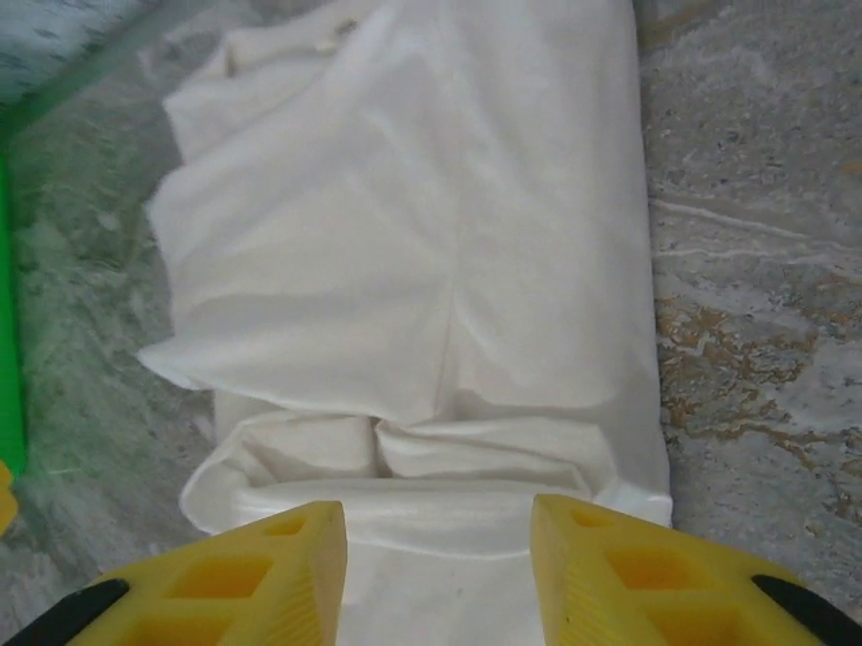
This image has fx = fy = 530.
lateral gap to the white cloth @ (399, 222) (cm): left: 1.4
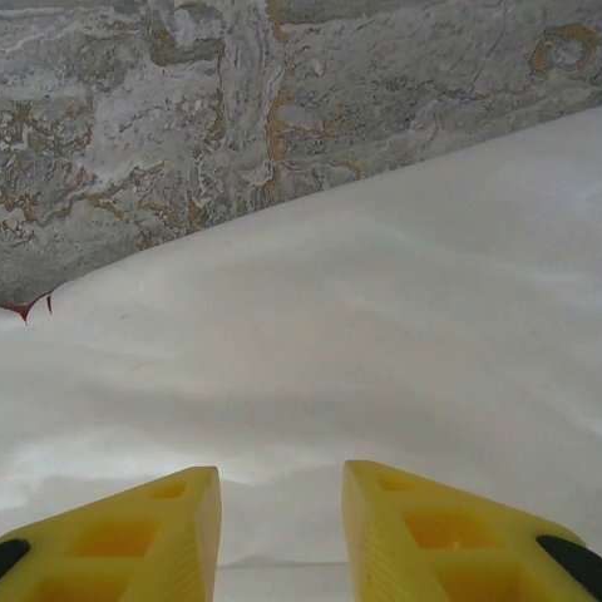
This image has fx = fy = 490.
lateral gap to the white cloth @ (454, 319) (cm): right: 4.8
